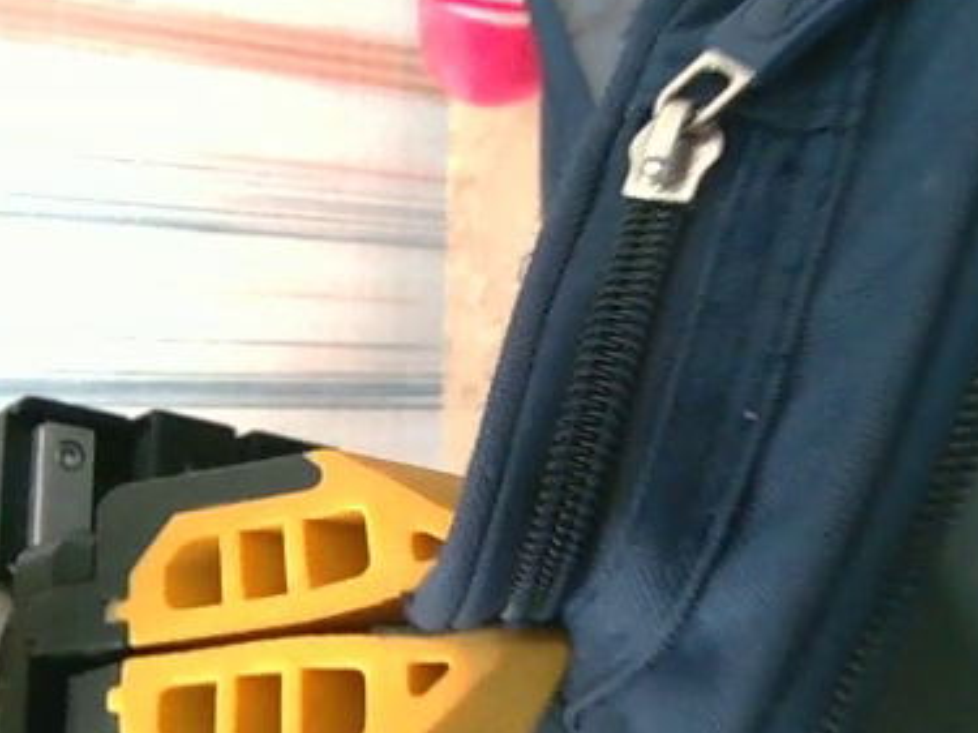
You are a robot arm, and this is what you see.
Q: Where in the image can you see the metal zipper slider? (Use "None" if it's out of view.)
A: (679,123)
